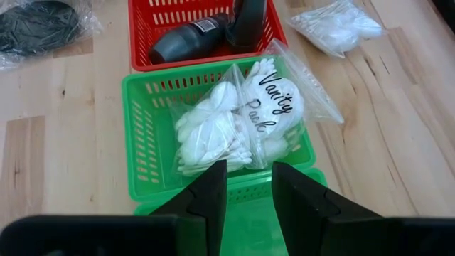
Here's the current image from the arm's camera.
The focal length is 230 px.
find the forward offset of the red basket seen at (x=160, y=18) from the fingertips along the tool axis
(in millimeters) Number only.

220

What's the spacing between the jaw tips and the green basket seen at (x=150, y=135) in millimeters? Number only.

153

Which horizontal and vertical shift centers the end effector on the red basket seen at (x=160, y=18) in millimeters?

95 to the left, 84 up

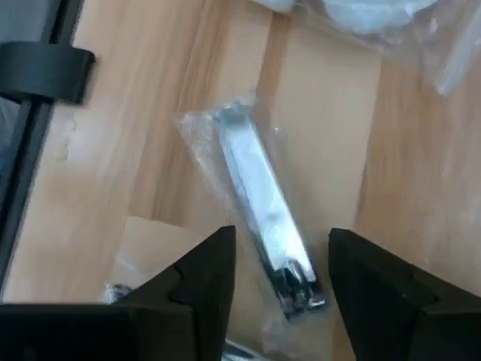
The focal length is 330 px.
find the forward offset of the black frame rail seen at (x=26, y=181) from the fingertips along the tool axis
(in millimeters) Number only.

44

Which horizontal and vertical shift centers the end effector on the black frame rail seen at (x=26, y=181) in millimeters?

115 to the left, 4 up

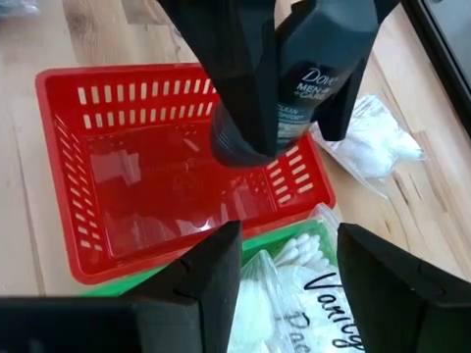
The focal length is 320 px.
find the forward offset of the dark Dove bottle seen at (x=293, y=98) from the fingertips along the tool axis
(in millimeters) Number only.

28

Which horizontal and vertical shift centers the end effector on the dark Dove bottle seen at (x=293, y=98) in millimeters?

3 to the right, 41 up

